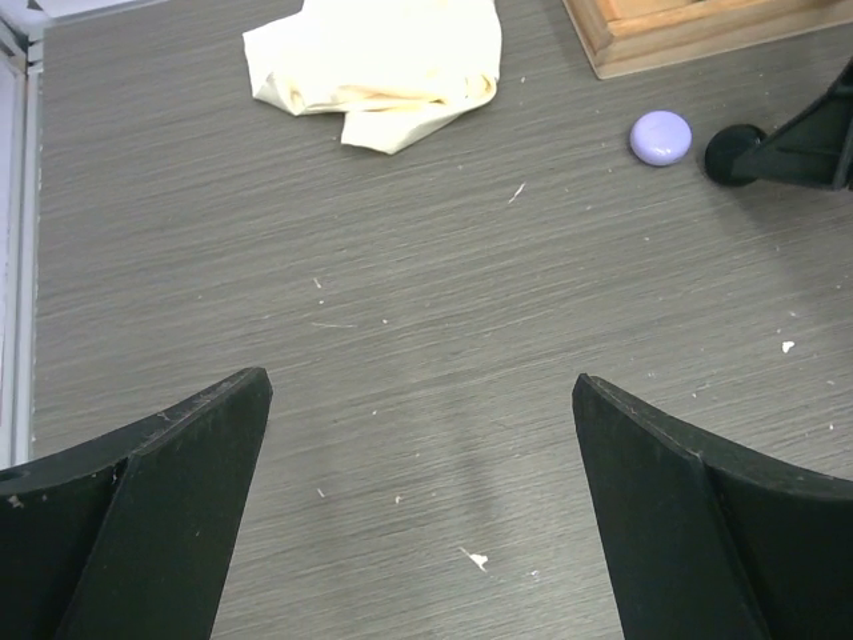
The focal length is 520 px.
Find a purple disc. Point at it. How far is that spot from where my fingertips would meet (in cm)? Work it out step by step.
Where the fingertips would meet: at (418, 381), depth ≈ 14.9 cm
Purple disc: at (661, 136), depth ≈ 43.2 cm
Ahead = object depth − fingertip depth = 43.2 − 14.9 = 28.3 cm
Right of the fingertips ≈ 19.8 cm
Down from the fingertips ≈ -17.2 cm
Total distance = √(ahead² + right² + down²) = √(28.3² + 19.8² + (-17.2)²) = 38.6 cm
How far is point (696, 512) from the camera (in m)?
0.082
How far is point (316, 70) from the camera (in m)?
0.447
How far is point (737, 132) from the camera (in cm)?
41.6
